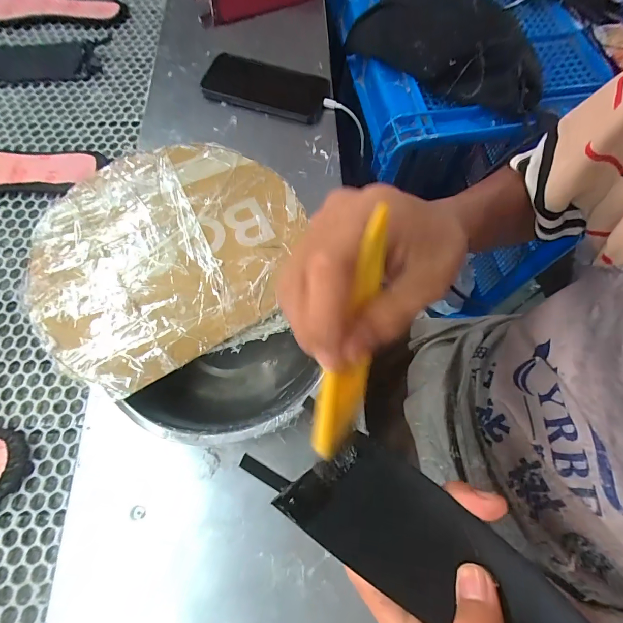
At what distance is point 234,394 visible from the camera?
1.019 feet

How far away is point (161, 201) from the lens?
0.308 meters

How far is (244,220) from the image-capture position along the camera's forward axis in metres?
0.307

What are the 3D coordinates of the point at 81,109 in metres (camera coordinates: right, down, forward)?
(-0.310, -0.273, 0.479)

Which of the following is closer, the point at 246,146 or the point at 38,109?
the point at 246,146

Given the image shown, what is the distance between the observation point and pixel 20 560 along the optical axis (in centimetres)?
28.7

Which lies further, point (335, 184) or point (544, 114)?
point (544, 114)

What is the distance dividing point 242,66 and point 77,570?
56.2 centimetres

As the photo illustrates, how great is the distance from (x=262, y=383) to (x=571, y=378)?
24.6cm

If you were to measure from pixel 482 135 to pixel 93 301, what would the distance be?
48.1 cm

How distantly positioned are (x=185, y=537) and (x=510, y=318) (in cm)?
43.0

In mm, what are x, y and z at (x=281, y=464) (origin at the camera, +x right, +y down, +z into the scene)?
(-25, 129, 298)

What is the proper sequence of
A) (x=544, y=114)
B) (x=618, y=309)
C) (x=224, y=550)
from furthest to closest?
(x=544, y=114) > (x=224, y=550) > (x=618, y=309)

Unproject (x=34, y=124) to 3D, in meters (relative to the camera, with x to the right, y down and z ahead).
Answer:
(-0.365, -0.246, 0.467)

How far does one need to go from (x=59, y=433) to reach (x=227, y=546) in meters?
0.187

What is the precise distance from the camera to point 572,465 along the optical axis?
0.284m

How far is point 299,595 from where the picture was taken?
0.263 m

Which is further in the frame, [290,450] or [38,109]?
[38,109]

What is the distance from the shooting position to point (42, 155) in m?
0.441

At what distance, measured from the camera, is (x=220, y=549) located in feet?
0.912

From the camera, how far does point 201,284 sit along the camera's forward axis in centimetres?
28.1

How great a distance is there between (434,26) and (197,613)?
2.227 feet

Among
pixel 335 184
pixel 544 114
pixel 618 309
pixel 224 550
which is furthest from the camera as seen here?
pixel 544 114
